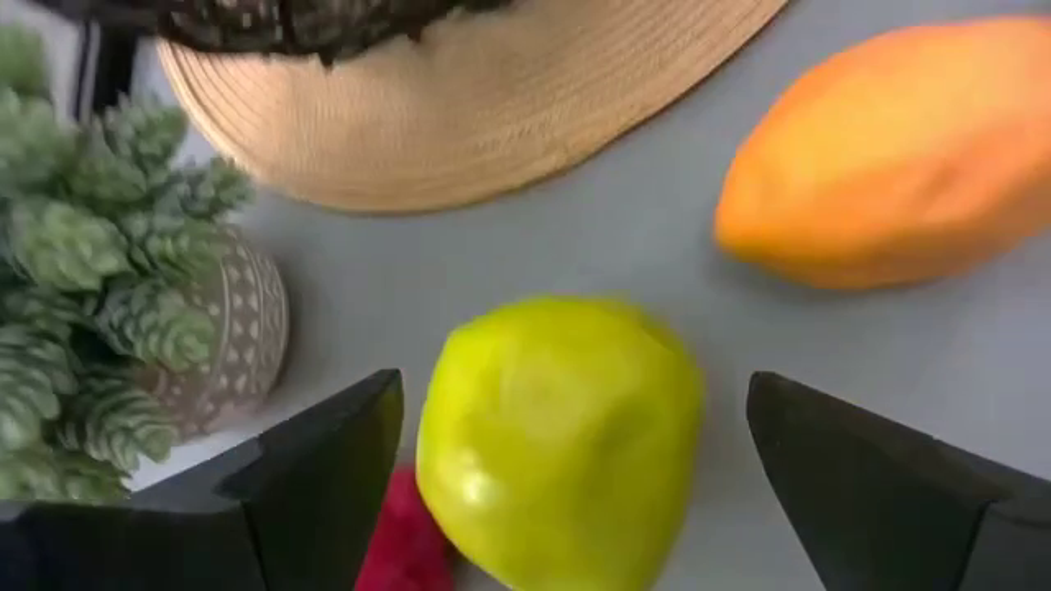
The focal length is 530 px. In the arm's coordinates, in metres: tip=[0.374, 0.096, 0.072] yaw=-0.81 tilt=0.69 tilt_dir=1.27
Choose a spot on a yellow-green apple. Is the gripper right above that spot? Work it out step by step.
Yellow-green apple: at (559, 435)
Spot straight below the gripper: (584, 394)
Gap right in the picture ~ -0.005 m
Gap up in the picture ~ -0.009 m
Picture right, in the arm's axes = (cos(yaw), sin(yaw)) = (cos(-0.81), sin(-0.81)) = (0.689, -0.724)
Picture up, in the arm's axes = (-sin(yaw), cos(yaw)) = (0.724, 0.689)
Move = gap right * picture right + gap up * picture up = -0.005 * (0.689, -0.724) + (-0.009) * (0.724, 0.689) = (-0.010, -0.003) m
Target = tip + move = (0.374, 0.096) + (-0.010, -0.003) = (0.364, 0.093) m
Distance to move = sqrt((-0.010)**2 + (-0.003)**2) = 0.010 m
Lined up (within 0.02 m)? 0.010 < 0.02, so yes
